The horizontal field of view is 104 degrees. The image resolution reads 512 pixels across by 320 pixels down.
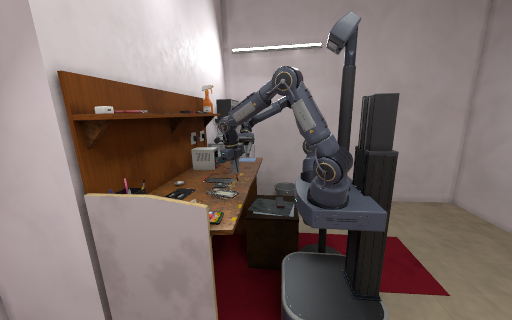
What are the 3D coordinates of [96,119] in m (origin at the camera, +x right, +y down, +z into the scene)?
(-0.502, -0.127, 0.636)

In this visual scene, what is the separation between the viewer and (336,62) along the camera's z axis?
90.85 inches

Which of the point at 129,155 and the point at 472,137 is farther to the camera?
the point at 472,137

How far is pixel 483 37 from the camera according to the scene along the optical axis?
2.093 metres

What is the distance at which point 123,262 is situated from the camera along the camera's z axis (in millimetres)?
726

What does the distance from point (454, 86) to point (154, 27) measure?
9.696ft

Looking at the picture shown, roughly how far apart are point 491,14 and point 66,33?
343.4 centimetres

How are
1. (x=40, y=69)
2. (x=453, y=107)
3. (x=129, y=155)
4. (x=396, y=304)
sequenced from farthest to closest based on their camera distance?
(x=453, y=107), (x=396, y=304), (x=129, y=155), (x=40, y=69)

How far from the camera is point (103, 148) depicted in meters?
0.757

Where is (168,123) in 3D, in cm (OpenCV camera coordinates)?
(-51.7, -21.6, 119.4)

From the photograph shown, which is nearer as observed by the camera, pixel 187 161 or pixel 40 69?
pixel 40 69

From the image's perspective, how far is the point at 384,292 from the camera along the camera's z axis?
4.235ft

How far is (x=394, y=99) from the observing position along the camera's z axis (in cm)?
78.4

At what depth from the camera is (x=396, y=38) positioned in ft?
7.173

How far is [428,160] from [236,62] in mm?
2587

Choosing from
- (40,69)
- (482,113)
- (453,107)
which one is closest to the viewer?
(40,69)

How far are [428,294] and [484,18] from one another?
2717 millimetres

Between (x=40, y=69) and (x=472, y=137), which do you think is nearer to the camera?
(x=40, y=69)

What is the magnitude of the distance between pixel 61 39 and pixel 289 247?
1547 mm

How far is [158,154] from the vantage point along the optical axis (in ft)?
3.598

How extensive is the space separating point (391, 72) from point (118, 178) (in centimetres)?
273.9

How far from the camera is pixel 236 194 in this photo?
37.80 inches

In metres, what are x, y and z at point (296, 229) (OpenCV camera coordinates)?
(0.282, 0.484, 1.407)
